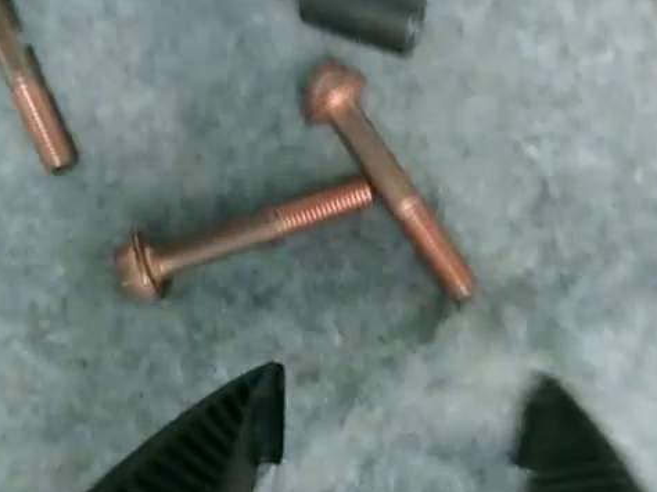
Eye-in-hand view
farther from camera: the surface at (653, 445) or the surface at (132, 125)? surface at (132, 125)
i need the depth for the surface at (441, 458)
Give it in inches. No need to be exact. 7
How far off is the surface at (474, 469) from whoever took this picture? Give it in inches. No need to be exact. 6
